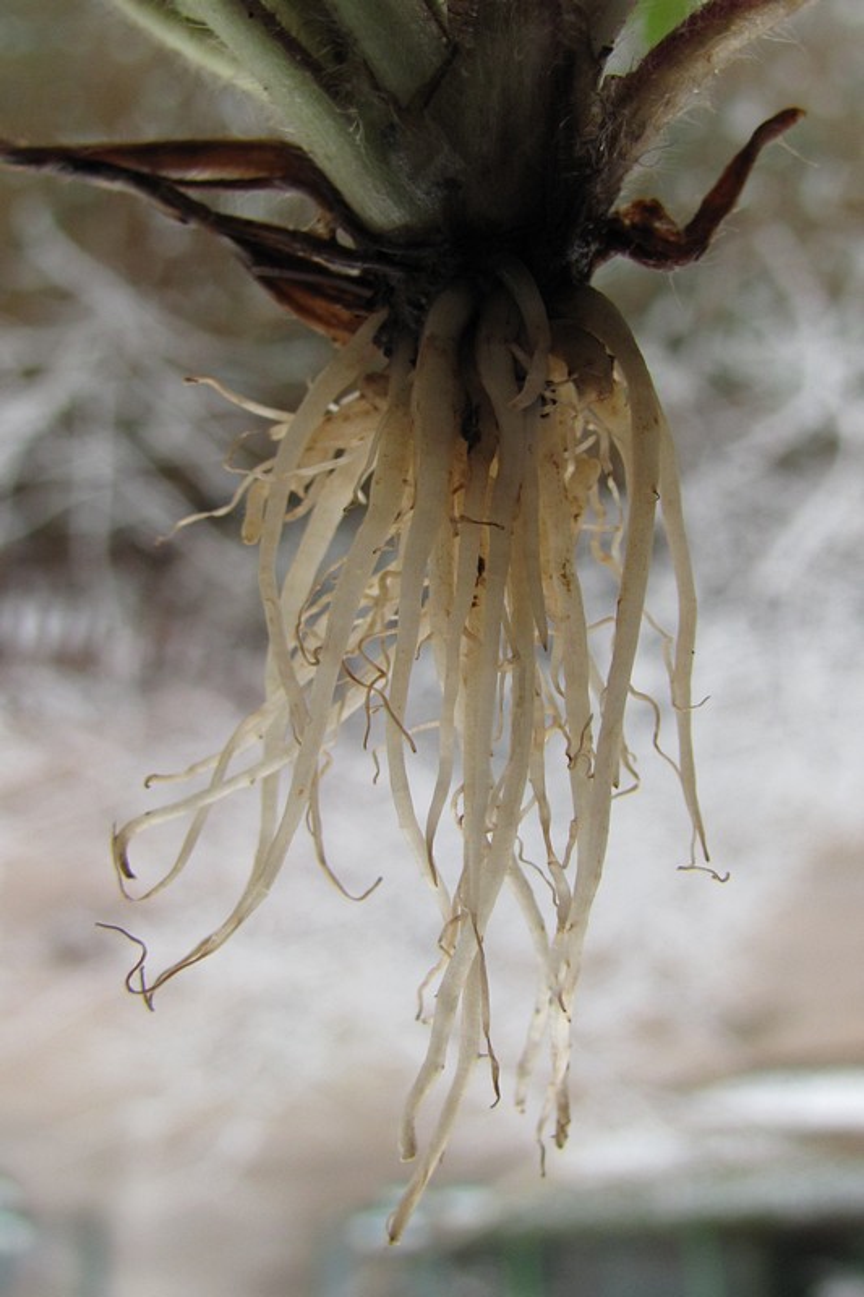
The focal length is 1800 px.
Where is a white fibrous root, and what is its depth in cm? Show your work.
Position in the image: (488, 618)
Edges: (399, 1234), (504, 261)
Size in pixels = sqrt((504 - 399)**2 + (1234 - 261)**2) = 979 px
True size ~ 6.2 cm
Depth = focal length * true size / size in pixels = 1800 * 6.2 / 979 = 11.4 cm
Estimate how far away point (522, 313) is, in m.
0.108
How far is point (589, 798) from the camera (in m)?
0.114
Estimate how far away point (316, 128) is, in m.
0.105
